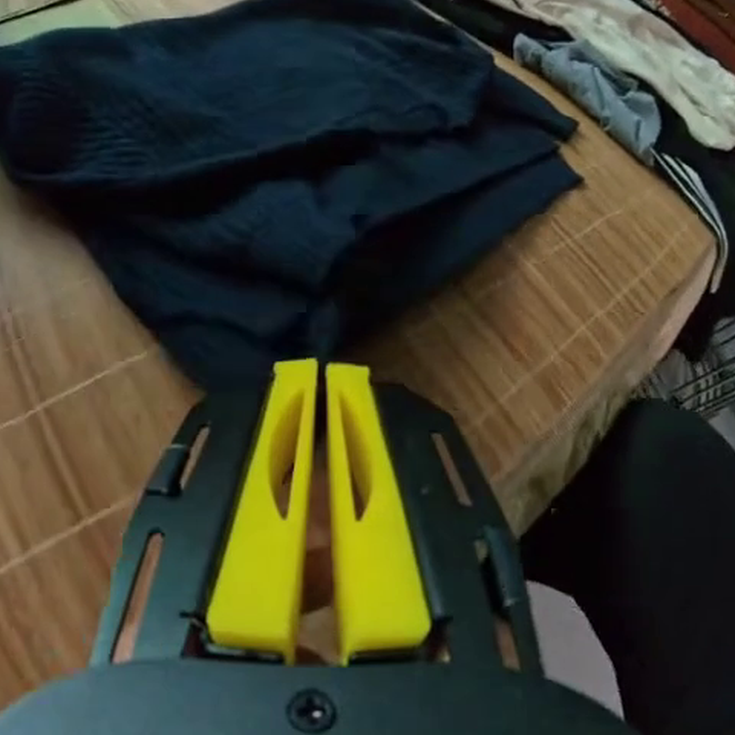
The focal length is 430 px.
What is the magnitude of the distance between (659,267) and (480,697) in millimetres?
581

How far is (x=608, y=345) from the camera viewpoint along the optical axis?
15.02 inches

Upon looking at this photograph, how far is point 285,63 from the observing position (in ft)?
1.314

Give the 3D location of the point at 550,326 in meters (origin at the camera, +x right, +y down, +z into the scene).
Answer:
(0.161, -0.036, 0.364)

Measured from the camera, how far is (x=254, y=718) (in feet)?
0.141

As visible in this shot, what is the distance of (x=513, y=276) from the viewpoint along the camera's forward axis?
1.238ft

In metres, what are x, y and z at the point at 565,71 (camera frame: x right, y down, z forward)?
(0.357, -0.506, 0.611)

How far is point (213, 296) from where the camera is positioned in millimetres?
267

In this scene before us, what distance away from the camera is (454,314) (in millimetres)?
337

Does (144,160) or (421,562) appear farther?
(144,160)

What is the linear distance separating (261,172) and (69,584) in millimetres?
315

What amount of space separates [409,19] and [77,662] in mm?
744

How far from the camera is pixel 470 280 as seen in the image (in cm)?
35.6

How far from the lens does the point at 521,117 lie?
50.4 centimetres

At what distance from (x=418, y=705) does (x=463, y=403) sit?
0.870 ft

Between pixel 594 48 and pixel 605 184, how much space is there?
393 millimetres

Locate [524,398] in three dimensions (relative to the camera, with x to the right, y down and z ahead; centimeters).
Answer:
(12.1, 2.3, 32.4)

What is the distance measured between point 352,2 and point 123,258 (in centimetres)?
48.4

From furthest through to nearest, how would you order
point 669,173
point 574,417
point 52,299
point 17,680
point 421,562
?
point 669,173
point 574,417
point 52,299
point 17,680
point 421,562

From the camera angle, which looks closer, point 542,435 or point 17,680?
point 17,680

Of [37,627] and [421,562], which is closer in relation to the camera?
[421,562]

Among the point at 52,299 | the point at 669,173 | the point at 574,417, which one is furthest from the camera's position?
the point at 669,173

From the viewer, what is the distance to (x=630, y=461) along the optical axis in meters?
0.374
